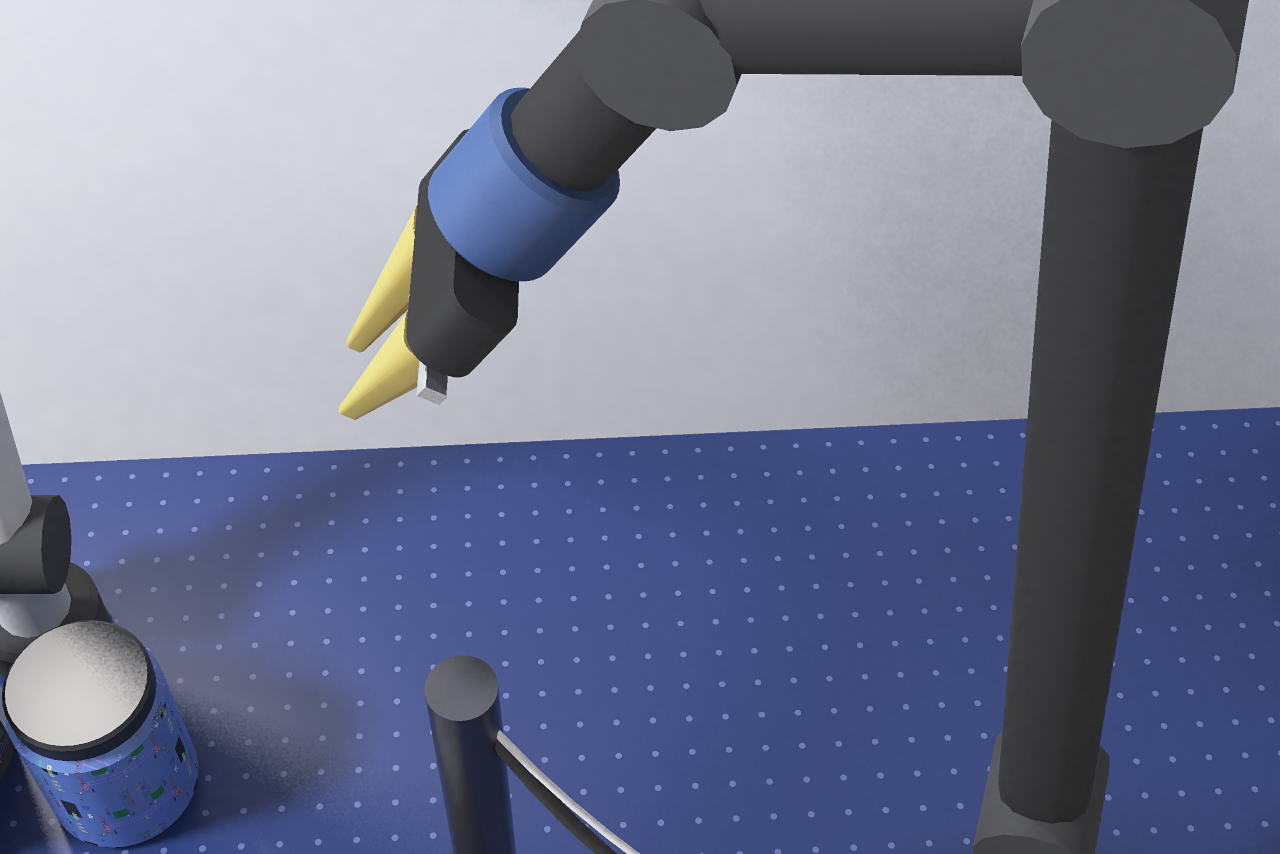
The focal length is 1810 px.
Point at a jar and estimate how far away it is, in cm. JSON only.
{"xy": [100, 733], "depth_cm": 89.3}
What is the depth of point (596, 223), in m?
1.437
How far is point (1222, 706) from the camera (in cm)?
104.1
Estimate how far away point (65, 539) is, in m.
0.993
